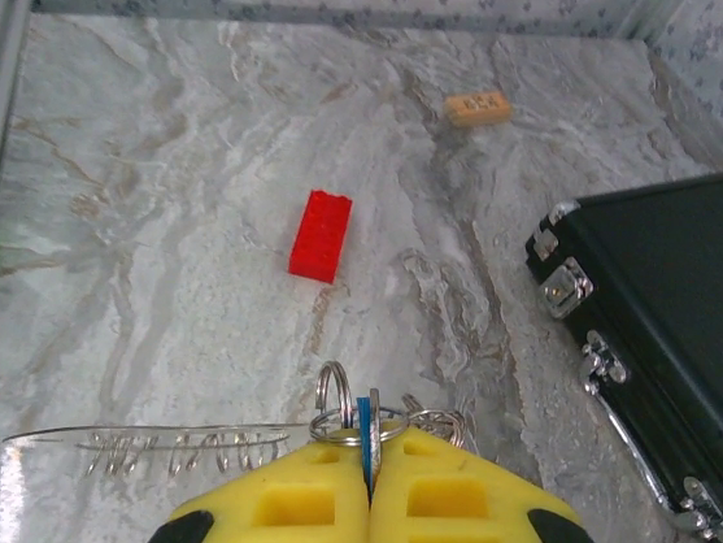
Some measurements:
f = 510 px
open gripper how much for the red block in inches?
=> Best guess: 1.2 in.
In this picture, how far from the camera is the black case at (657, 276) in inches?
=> The black case at (657, 276) sits about 12.5 in away.
